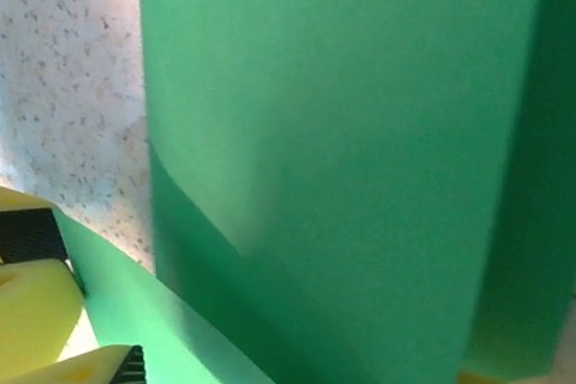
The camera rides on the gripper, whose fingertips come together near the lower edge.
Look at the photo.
Aligning the TCP with the paper at (347, 104) requires a shift to the right.
